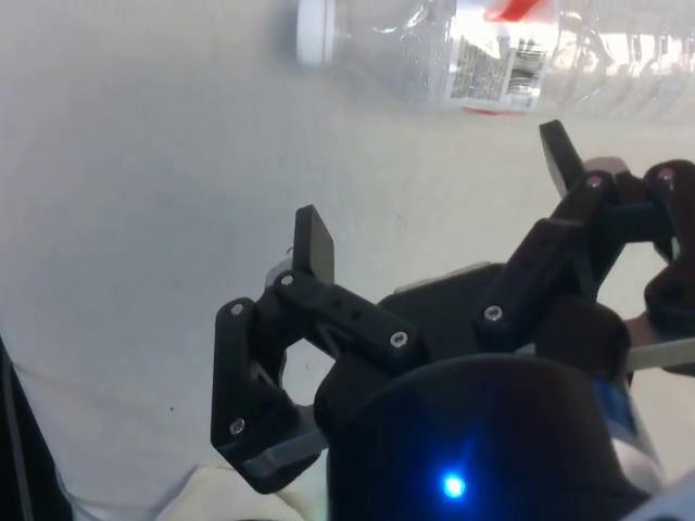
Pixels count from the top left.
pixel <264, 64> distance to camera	37.6 centimeters
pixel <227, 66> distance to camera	37.7 centimeters
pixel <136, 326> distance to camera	51.3 centimeters
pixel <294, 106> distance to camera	39.4 centimeters
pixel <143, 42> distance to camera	36.7 centimeters
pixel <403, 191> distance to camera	43.5 centimeters
